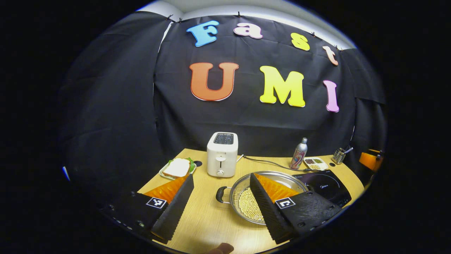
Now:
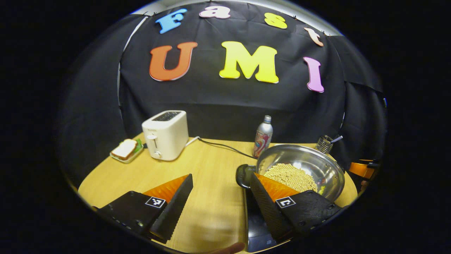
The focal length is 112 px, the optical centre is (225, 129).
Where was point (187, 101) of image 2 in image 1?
[231, 122]
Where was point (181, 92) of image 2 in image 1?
[226, 113]
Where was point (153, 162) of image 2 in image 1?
[212, 180]
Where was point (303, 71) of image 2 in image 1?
[323, 94]
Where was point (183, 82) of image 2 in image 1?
[225, 102]
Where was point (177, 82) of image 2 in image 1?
[220, 103]
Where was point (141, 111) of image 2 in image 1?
[180, 128]
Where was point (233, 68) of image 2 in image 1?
[271, 93]
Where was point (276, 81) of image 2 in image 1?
[303, 105]
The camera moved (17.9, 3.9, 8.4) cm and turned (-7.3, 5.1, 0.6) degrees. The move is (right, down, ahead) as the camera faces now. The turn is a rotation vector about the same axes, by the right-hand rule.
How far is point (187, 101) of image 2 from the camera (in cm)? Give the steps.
Match in image 1: (231, 122)
Lens distortion: too large to triangulate
Depth by eye ≈ 56.5 cm
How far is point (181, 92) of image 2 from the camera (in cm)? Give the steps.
Match in image 1: (226, 113)
Lens distortion: too large to triangulate
Depth by eye ≈ 54.1 cm
